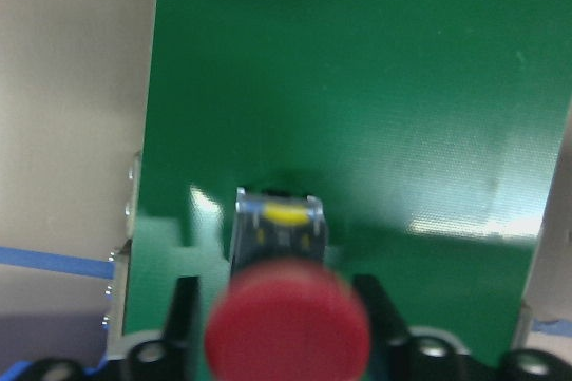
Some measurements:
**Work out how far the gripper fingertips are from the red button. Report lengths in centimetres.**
2.9 centimeters

